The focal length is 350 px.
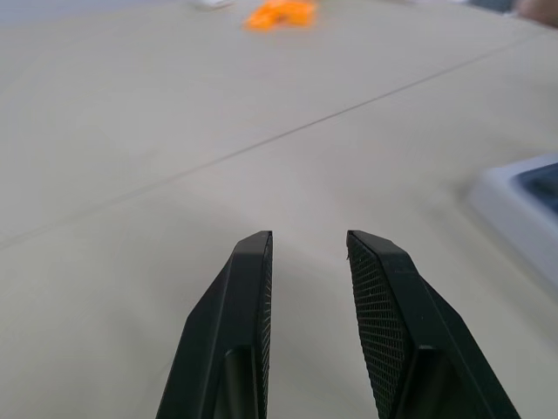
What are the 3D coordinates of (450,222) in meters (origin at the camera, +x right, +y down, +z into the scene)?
(0.098, 0.006, 0.196)

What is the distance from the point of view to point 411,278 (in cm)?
6.9

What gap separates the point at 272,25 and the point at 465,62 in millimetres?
219

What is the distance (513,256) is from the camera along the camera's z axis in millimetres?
180

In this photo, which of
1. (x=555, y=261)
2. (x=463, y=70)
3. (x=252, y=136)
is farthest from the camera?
(x=463, y=70)

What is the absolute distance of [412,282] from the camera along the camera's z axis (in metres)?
0.068

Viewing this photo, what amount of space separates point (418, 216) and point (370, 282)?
0.133 metres

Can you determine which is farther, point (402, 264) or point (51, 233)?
point (51, 233)

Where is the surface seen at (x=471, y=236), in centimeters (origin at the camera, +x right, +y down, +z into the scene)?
(10.6, 1.4, 18.9)

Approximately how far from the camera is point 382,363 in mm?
69

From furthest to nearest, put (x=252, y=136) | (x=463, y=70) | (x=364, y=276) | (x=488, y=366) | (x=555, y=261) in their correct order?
(x=463, y=70) → (x=252, y=136) → (x=555, y=261) → (x=364, y=276) → (x=488, y=366)

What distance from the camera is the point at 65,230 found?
18.1 cm

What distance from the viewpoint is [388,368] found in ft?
0.218

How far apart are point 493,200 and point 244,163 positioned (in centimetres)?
15.0

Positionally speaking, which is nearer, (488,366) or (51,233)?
(488,366)

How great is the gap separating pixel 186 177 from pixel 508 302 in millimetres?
188

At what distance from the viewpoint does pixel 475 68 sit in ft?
1.136

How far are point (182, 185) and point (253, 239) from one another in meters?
0.135

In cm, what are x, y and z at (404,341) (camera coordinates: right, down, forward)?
(2.2, 2.3, 5.9)

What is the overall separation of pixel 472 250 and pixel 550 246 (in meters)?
0.034

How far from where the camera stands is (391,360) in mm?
65

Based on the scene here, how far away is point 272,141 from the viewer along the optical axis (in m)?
0.244

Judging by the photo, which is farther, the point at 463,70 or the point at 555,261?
the point at 463,70
